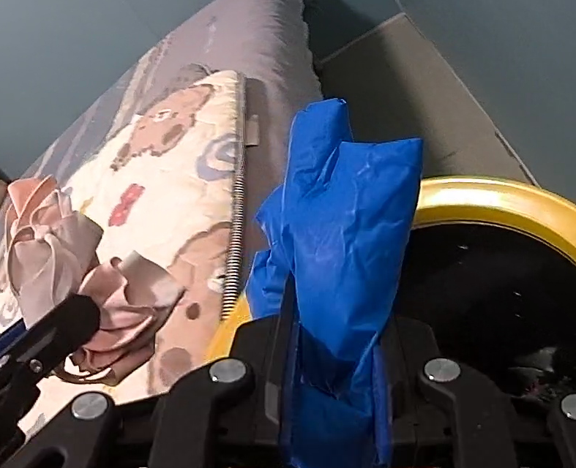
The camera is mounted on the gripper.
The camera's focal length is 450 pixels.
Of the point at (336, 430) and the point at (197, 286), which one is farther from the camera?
the point at (197, 286)
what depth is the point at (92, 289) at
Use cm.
17.9 centimeters
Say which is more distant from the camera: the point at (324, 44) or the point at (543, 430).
the point at (324, 44)
